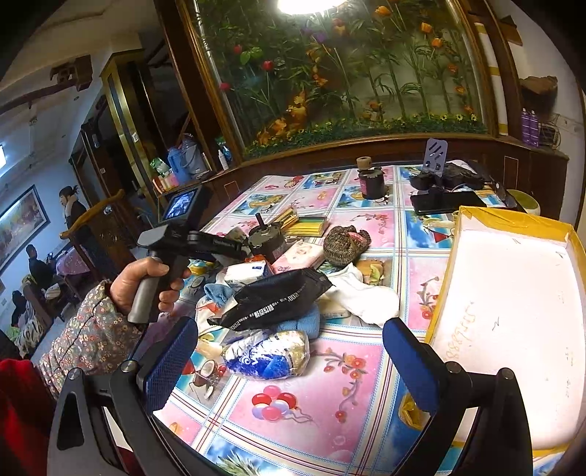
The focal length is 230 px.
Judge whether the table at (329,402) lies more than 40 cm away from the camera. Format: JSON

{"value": false}

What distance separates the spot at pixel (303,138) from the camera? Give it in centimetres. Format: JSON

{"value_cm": 135.6}

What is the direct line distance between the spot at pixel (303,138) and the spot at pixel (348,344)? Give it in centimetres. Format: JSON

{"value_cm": 142.6}

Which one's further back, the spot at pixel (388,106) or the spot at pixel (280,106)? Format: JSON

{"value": "spot at pixel (280,106)"}

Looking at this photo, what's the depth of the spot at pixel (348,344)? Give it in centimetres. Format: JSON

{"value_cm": 21.9}

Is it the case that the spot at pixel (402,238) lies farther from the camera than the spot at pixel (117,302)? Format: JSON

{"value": true}

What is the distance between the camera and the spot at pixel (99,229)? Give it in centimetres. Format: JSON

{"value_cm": 87.8}

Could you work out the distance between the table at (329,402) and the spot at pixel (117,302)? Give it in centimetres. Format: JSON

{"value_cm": 28.4}

